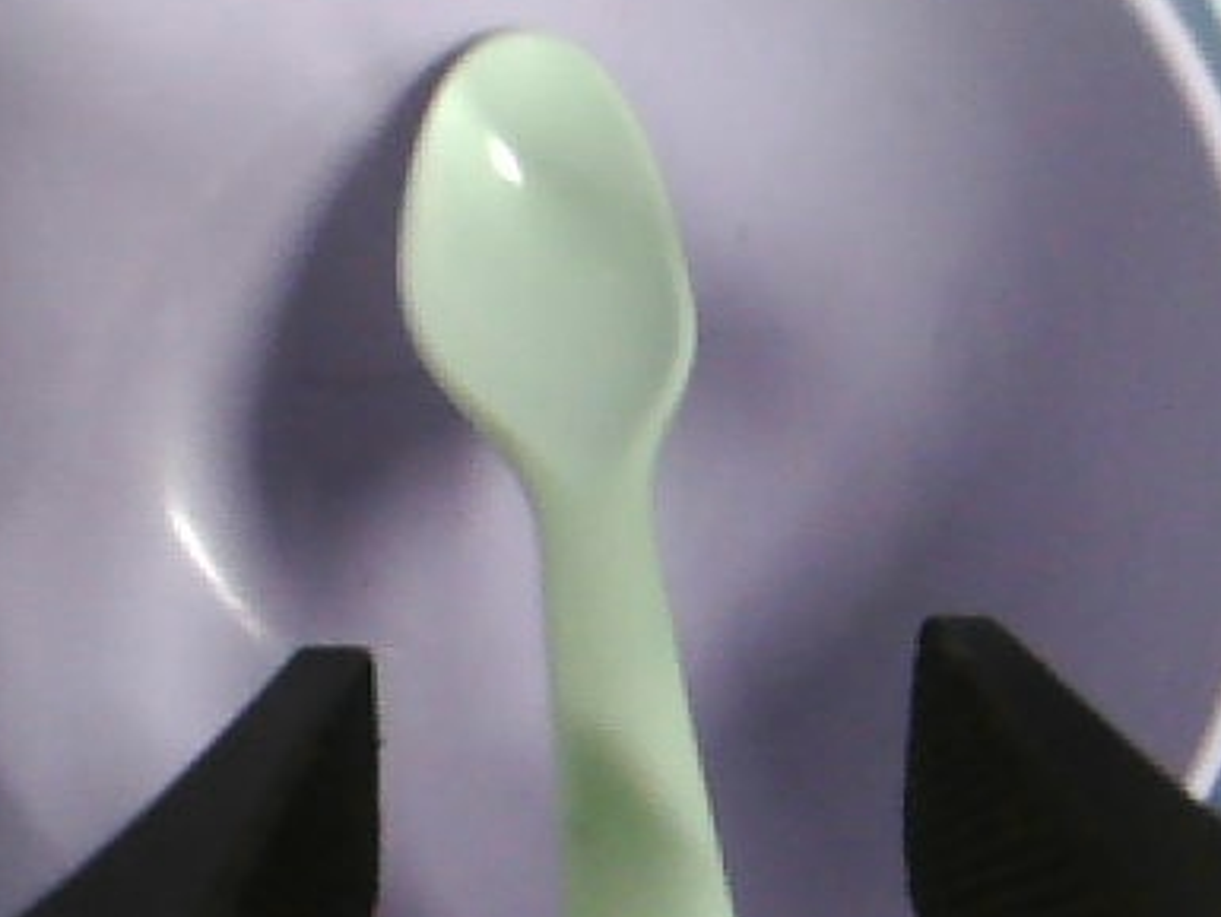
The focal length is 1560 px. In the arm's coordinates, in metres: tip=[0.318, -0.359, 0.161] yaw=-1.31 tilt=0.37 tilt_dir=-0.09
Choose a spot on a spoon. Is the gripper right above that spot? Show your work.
Spoon: at (540, 264)
Going straight down, the gripper lands at: (583, 621)
Offset right in the image ≈ -0.004 m
Offset up in the image ≈ 0.037 m
Image right, in the arm's axes = (cos(yaw), sin(yaw)) = (cos(-1.31), sin(-1.31)) = (0.258, -0.966)
Image up, in the arm's axes = (-sin(yaw), cos(yaw)) = (0.966, 0.258)
Move = offset right × image right + offset up × image up = -0.004 × (0.258, -0.966) + 0.037 × (0.966, 0.258) = (0.035, 0.013) m
Target = tip + move = (0.318, -0.359) + (0.035, 0.013) = (0.353, -0.346) m
Distance to move = √(0.035² + 0.013²) = 0.037 m
Lined up (within 0.02 m)? 0.037 ≥ 0.02, so no
